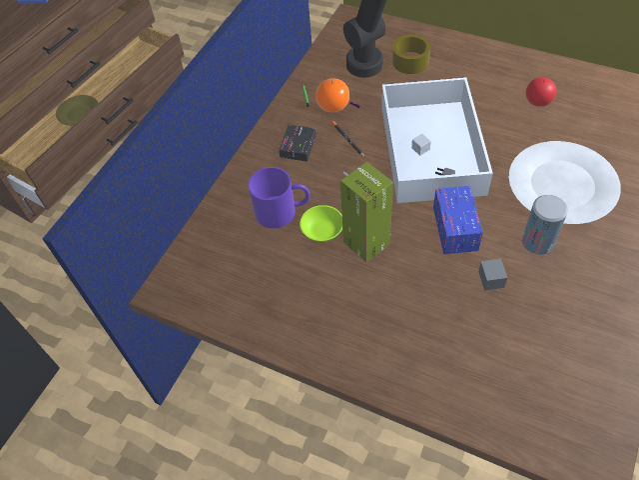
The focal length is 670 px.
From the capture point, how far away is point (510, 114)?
5.299 ft

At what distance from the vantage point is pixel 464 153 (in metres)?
1.55

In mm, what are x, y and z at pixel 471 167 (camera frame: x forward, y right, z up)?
(1523, 346, 165)

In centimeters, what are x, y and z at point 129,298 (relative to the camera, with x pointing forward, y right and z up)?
(158.1, -44.9, -13.8)

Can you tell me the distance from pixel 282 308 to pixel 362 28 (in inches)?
28.24

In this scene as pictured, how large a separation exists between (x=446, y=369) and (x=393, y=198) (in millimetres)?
417

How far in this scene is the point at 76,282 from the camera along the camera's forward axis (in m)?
1.38

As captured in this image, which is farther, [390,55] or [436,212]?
[390,55]

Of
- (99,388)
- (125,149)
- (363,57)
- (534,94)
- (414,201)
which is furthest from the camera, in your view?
(99,388)

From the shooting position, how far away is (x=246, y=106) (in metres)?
1.81

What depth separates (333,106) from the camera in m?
1.61

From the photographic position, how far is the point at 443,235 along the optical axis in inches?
53.97

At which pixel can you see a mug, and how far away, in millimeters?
(271,188), 1484 millimeters

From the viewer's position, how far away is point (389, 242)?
1.41m

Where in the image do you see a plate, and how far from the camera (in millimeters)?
(566, 179), 1486 millimeters

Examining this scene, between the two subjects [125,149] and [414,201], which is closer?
[125,149]

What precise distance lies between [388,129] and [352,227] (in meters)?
0.31

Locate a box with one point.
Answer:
(298, 143)

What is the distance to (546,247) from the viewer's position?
4.449 feet

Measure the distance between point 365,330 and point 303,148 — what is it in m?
0.48
